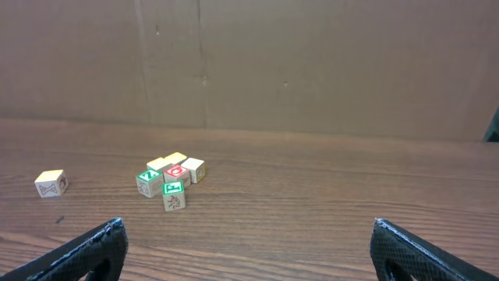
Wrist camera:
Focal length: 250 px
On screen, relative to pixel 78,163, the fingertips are lower.
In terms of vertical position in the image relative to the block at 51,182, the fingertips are further down.
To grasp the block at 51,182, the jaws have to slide left.
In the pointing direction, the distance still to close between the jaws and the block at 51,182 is 10 inches.
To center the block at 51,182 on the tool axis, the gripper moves 12 inches to the left and 6 inches down.
